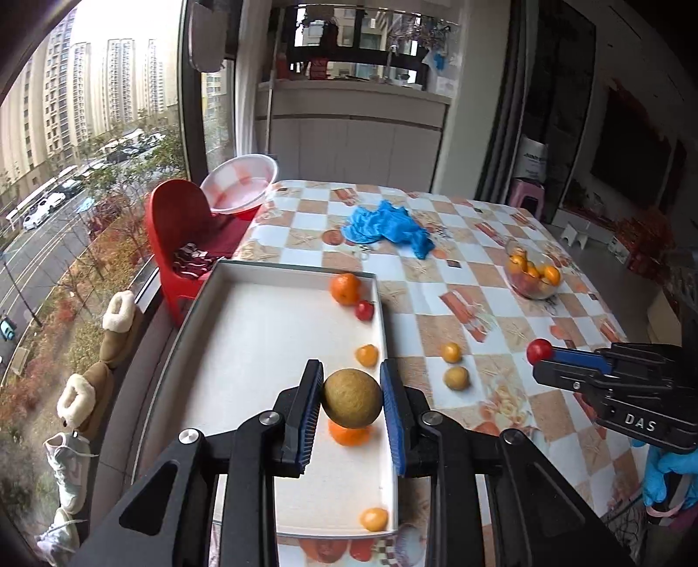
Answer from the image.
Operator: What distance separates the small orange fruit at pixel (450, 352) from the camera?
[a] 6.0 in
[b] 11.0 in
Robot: [b]
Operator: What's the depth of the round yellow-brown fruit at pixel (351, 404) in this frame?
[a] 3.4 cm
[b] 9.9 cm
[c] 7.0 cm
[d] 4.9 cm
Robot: [b]
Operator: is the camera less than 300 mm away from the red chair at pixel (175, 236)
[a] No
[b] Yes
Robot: [a]
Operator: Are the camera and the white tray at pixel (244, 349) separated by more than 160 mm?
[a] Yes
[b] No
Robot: [a]
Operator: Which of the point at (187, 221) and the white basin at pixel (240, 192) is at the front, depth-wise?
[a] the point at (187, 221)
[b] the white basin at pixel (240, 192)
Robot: [a]
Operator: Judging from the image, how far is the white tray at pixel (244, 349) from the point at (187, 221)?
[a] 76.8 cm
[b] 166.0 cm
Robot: [a]
